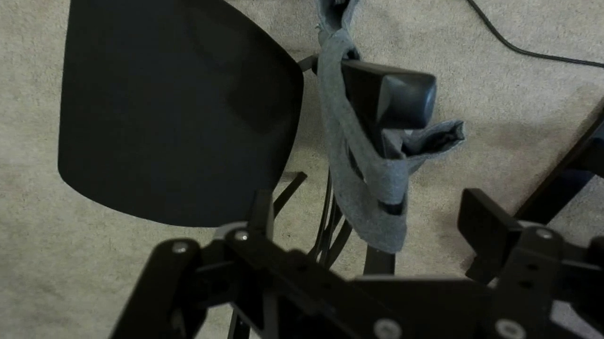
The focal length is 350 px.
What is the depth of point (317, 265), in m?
0.093
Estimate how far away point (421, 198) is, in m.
1.098
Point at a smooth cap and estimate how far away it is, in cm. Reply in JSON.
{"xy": [406, 100], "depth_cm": 15.1}
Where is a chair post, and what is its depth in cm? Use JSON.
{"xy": [364, 90], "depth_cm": 18.0}
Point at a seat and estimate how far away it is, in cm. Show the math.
Position in the image: (174, 117)
Edges: (61, 103), (298, 119)
Size in pixels = √((298 − 61)² + (119 − 103)²) = 238 px
Real size ≈ 43.4 cm
Distance from the camera = focal length × real size ÷ size in pixels = 350 × 43.4 ÷ 238 = 63.8 cm
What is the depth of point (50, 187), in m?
1.287
